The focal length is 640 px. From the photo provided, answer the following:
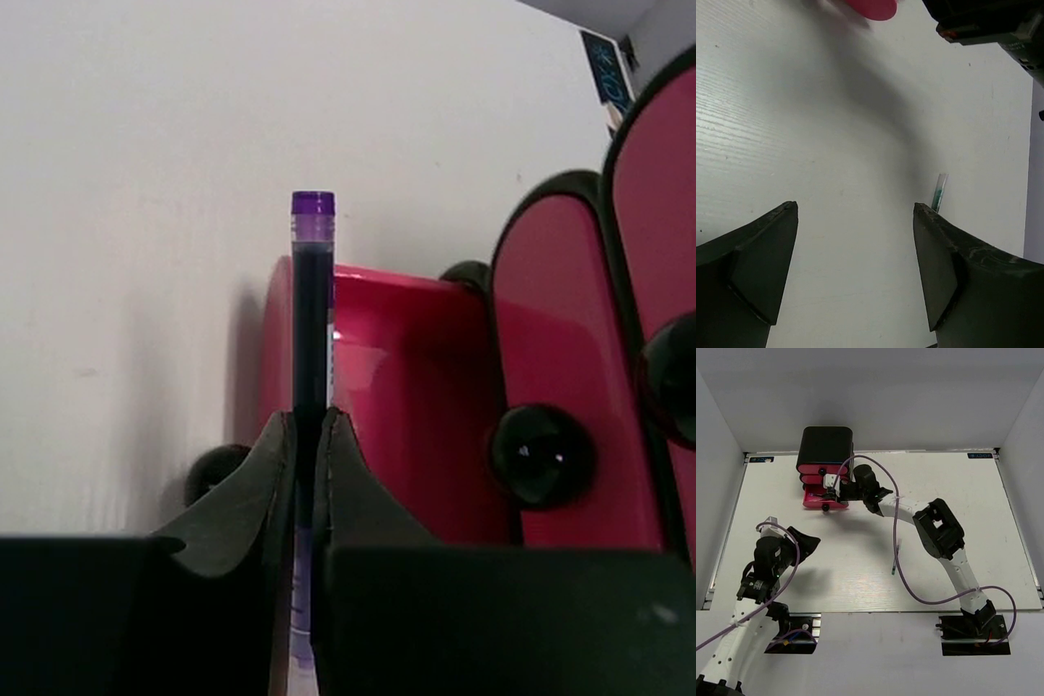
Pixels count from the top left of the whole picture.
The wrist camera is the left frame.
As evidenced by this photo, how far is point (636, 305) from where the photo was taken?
0.174 metres

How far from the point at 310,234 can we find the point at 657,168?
10.2 cm

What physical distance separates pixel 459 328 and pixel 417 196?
0.323 feet

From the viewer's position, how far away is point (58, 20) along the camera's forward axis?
29.3cm

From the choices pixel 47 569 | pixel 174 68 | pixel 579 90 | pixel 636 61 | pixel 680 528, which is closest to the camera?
pixel 47 569

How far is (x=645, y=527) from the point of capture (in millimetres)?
155

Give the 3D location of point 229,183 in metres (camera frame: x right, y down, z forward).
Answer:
(-0.055, -0.076, 0.295)

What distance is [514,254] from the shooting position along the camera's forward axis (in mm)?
231

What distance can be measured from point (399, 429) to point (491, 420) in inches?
1.72

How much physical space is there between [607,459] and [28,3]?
309 mm

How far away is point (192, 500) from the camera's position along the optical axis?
0.204 metres

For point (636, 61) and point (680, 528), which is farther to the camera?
point (636, 61)

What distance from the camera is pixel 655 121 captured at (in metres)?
0.173

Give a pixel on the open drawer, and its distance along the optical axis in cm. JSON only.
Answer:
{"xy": [397, 397], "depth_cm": 27.6}

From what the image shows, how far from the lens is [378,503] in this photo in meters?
0.091

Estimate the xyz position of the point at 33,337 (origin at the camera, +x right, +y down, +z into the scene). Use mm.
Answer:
(-114, -4, 229)

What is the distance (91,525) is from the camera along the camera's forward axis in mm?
211

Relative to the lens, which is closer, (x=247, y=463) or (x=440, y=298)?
(x=247, y=463)
